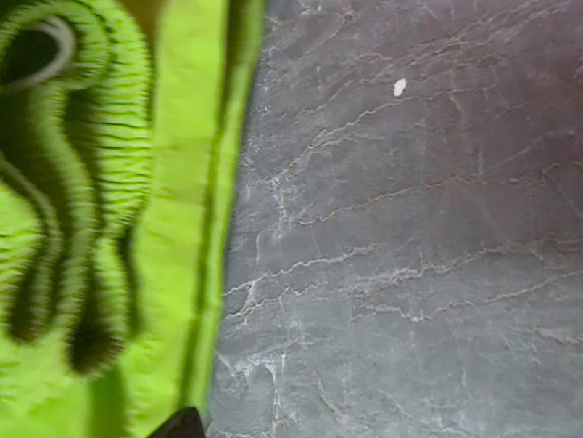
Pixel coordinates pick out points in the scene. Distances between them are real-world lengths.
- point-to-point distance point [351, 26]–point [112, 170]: 0.12 m.
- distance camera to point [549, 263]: 0.17 m.
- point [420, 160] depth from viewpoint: 0.20 m.
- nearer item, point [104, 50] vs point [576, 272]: Point [576, 272].
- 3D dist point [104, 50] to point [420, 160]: 0.14 m.
